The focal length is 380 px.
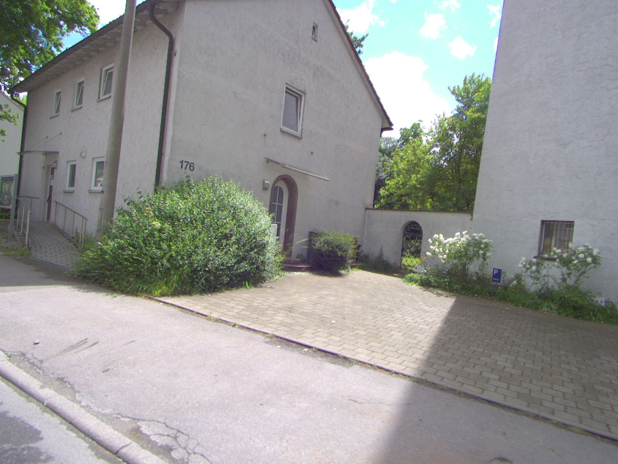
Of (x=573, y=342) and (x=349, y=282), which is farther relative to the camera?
(x=349, y=282)

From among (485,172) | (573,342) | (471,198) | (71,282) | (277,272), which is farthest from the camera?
(471,198)

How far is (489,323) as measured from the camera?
7066mm

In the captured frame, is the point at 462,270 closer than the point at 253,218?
No

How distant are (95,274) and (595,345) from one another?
8.74 metres

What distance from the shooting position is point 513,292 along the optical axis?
967 cm

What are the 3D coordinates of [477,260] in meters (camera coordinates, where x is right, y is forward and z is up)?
(5.33, 11.95, -0.88)

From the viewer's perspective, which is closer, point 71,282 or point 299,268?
point 71,282

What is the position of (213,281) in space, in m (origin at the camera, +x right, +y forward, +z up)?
(-1.80, 7.18, -0.90)

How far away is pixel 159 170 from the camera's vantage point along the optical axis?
9.17 metres

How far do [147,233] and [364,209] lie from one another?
980cm

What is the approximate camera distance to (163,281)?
6593 millimetres

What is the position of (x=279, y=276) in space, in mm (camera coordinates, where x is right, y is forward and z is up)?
(-768, 9809, -1095)

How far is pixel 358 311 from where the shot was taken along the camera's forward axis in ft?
22.4

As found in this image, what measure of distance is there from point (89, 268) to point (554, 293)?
1092 cm

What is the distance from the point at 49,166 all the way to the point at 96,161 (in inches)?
174

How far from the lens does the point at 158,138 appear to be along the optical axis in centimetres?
950

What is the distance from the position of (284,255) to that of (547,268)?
7.29 m

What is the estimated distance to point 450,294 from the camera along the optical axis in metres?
10.0

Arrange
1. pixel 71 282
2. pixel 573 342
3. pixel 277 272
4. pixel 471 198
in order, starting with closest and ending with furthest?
pixel 573 342
pixel 71 282
pixel 277 272
pixel 471 198

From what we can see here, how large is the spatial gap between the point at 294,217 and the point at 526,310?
22.9ft

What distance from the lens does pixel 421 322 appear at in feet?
21.2

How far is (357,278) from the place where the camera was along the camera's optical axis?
11.3 m
